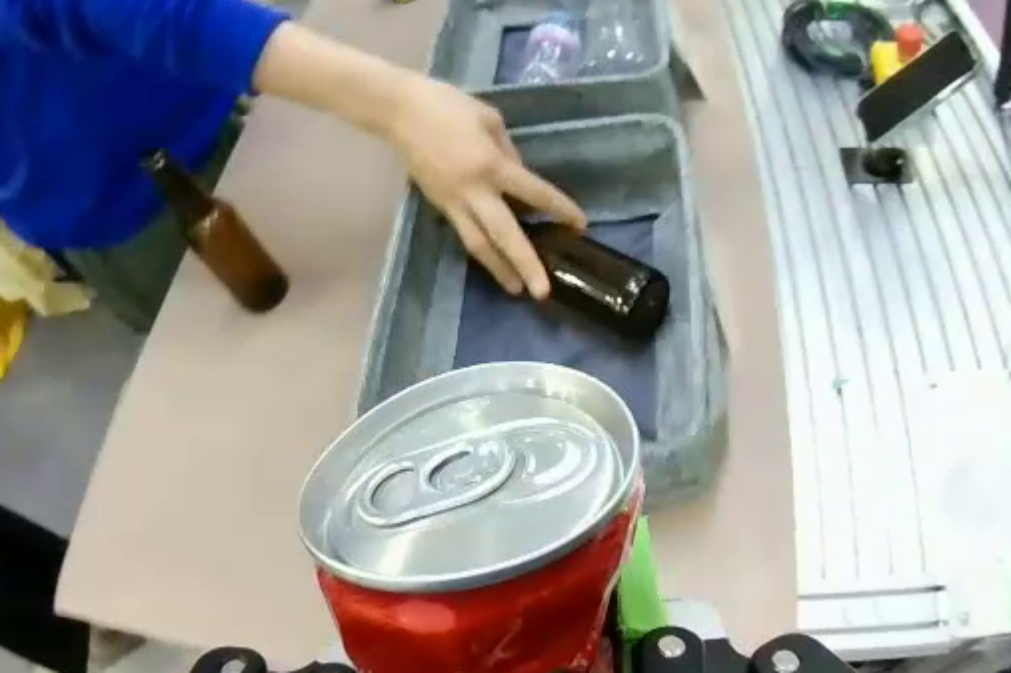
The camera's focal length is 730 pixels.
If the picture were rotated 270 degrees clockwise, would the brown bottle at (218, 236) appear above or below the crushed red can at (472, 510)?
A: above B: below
B

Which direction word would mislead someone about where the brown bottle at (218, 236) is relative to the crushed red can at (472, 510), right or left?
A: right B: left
A

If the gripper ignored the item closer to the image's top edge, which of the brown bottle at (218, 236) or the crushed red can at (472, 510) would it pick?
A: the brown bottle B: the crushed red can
B

